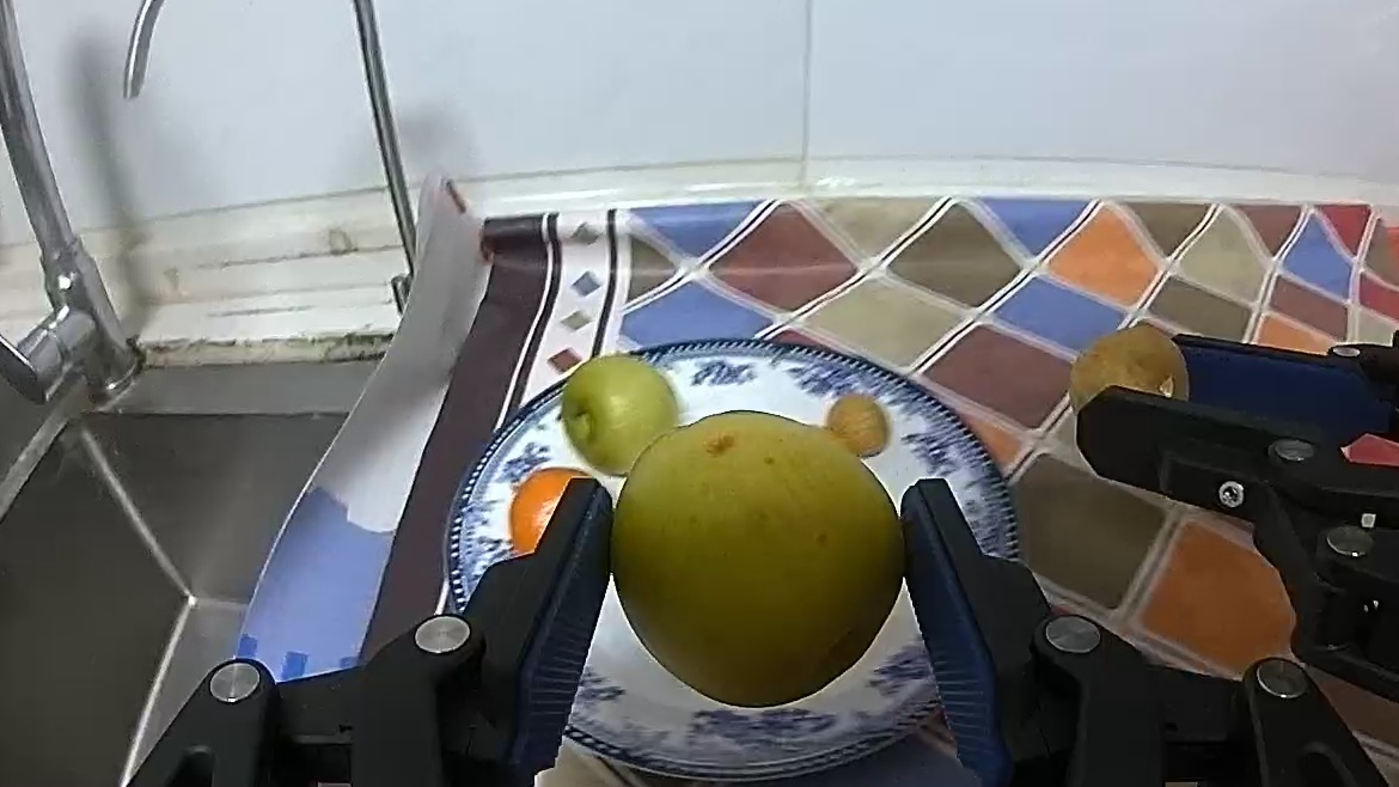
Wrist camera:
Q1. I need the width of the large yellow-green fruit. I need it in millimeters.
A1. ~45 millimetres

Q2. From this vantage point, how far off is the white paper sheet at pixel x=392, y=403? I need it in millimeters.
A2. ~310 millimetres

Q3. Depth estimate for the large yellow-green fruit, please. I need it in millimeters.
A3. ~99 millimetres

